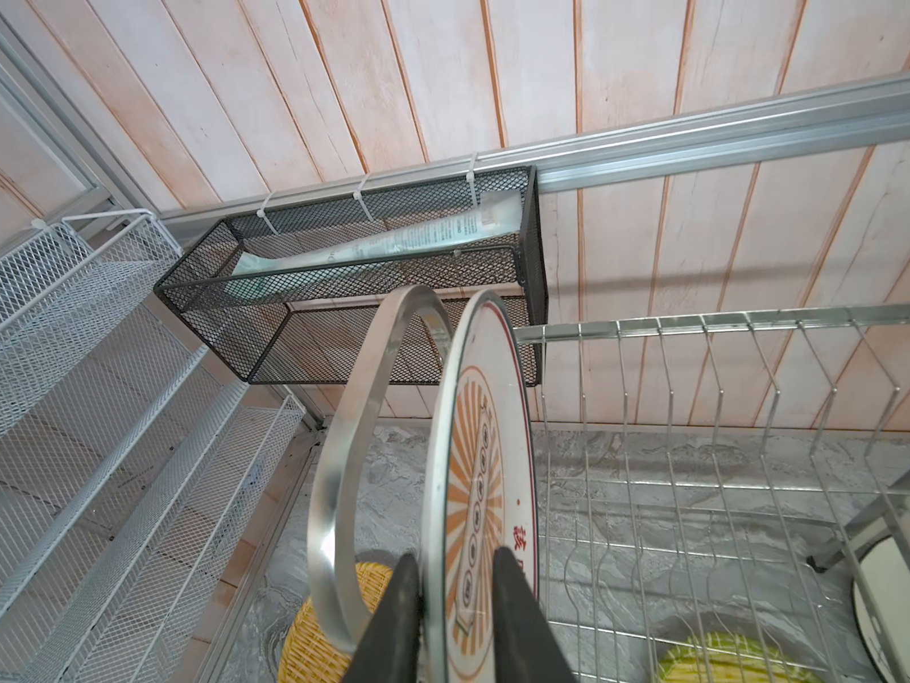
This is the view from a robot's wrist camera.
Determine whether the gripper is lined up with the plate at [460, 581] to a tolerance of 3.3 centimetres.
Yep
